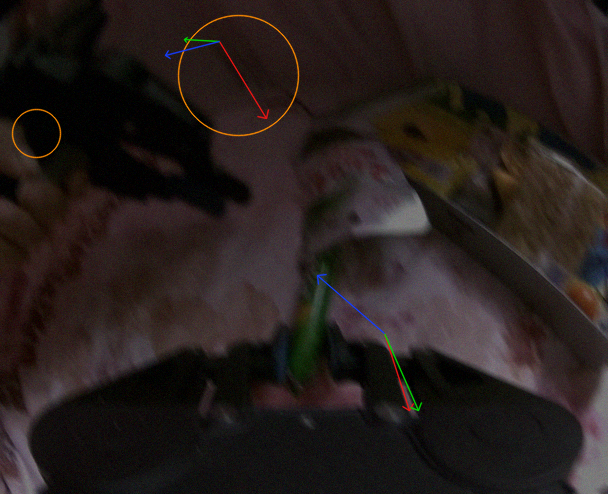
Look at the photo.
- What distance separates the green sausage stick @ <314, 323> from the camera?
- about 13.4 cm
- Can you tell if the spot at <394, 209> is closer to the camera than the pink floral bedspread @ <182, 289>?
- yes
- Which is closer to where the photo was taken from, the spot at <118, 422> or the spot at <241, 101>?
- the spot at <118, 422>
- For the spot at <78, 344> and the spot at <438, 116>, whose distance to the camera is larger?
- the spot at <438, 116>
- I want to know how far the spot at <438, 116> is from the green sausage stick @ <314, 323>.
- about 33.1 cm
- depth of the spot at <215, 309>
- about 18.6 cm
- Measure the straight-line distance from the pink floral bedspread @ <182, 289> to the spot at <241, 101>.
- about 32.0 cm
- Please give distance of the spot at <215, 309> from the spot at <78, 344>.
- about 13.3 cm
